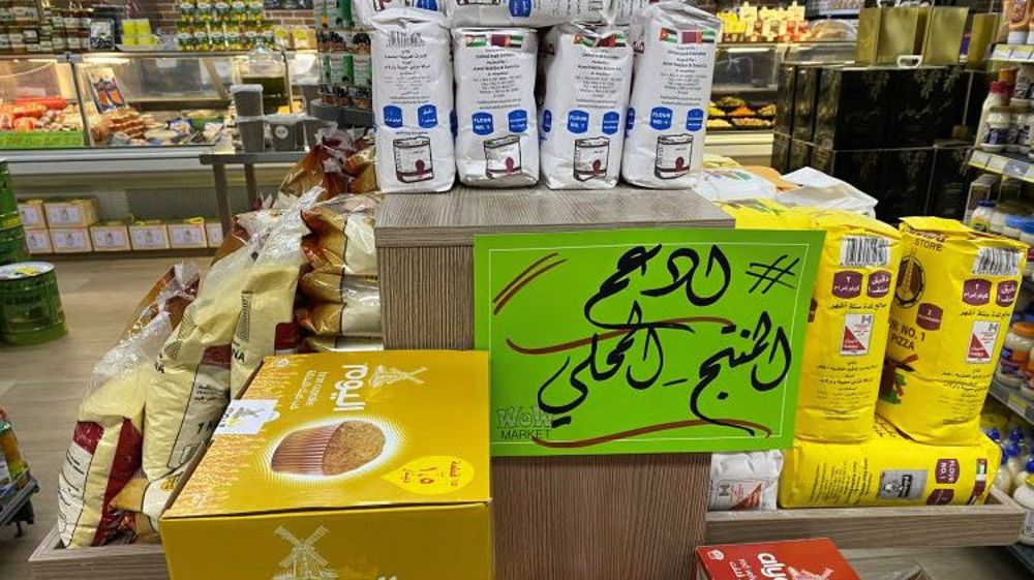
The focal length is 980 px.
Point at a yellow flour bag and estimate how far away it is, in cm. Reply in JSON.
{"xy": [195, 368], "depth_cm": 102.4}
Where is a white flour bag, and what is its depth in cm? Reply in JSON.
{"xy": [414, 101], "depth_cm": 99.2}
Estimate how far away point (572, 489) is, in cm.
99.5
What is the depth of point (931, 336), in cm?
100.2
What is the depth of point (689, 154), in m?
1.046
